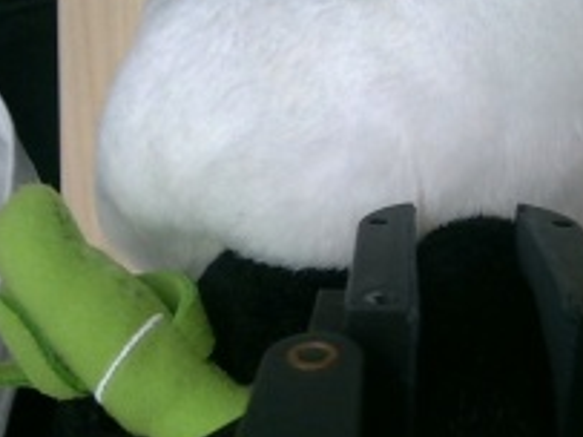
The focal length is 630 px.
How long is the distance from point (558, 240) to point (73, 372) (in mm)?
77

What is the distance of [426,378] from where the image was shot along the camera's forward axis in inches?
3.38

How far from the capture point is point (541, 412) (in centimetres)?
8.0

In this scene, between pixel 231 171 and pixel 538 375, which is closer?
pixel 538 375

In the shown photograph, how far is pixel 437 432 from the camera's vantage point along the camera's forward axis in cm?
8.2

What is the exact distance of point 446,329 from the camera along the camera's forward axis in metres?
0.089

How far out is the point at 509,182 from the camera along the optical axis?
11.0 centimetres

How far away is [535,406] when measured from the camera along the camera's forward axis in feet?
0.266

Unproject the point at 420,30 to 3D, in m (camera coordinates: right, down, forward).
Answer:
(0.023, -0.034, 0.108)

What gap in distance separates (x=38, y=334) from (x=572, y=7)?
10.8cm

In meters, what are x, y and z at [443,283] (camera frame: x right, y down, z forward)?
(0.024, 0.010, 0.094)

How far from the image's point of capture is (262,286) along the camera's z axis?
0.368 ft

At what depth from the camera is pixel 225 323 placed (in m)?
0.110

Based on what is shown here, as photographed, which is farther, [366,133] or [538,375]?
[366,133]

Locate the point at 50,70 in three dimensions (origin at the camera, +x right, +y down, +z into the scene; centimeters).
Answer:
(-13.7, -8.6, 38.8)

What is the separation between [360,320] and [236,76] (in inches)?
2.20

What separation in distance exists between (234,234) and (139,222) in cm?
2.7

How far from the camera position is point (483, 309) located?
0.295ft

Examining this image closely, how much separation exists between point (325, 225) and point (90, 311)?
3.9cm

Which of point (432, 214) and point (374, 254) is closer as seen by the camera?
point (374, 254)
